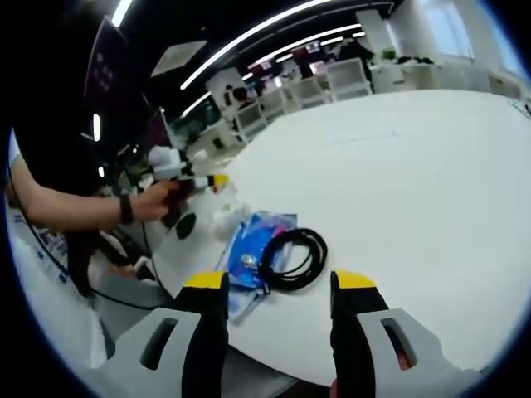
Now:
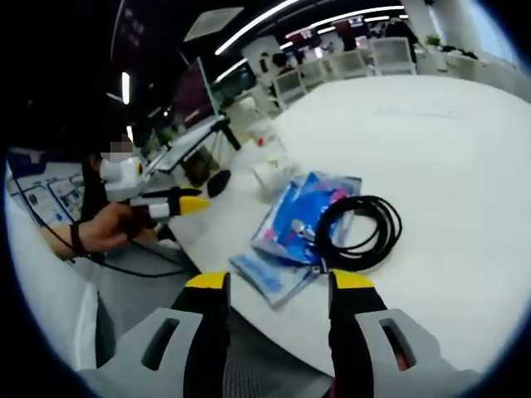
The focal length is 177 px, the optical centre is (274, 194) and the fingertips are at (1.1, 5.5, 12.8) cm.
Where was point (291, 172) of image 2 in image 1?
[241, 213]
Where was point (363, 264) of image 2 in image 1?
[298, 284]
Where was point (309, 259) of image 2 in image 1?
[256, 284]
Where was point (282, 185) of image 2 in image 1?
[234, 225]
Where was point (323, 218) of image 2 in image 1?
[265, 251]
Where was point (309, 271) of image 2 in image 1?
[256, 293]
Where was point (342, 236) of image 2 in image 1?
[282, 263]
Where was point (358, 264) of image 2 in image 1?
[294, 284]
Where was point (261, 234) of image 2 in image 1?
[221, 266]
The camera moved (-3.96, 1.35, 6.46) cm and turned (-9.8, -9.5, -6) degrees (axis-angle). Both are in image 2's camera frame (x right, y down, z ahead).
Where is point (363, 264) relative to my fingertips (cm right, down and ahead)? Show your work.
In image 1: (298, 284)
Lens distortion: too large to triangulate
Depth ≈ 16.7 cm
Right of the camera ≈ 10.0 cm
Down from the camera ≈ 7.8 cm
Offset = (right, down, depth) − fingertips = (10.0, 7.8, 16.7) − (1.1, 5.5, 12.8) = (8.9, 2.3, 3.9) cm
Between the fingers? no
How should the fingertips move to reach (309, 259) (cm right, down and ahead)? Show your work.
In image 1: (256, 284)
Lens distortion: too large to triangulate
Depth ≈ 20.0 cm
Right of the camera ≈ 4.2 cm
Down from the camera ≈ 7.8 cm
Offset = (right, down, depth) − fingertips = (4.2, 7.8, 20.0) − (1.1, 5.5, 12.8) = (3.1, 2.3, 7.2) cm
Between the fingers? no
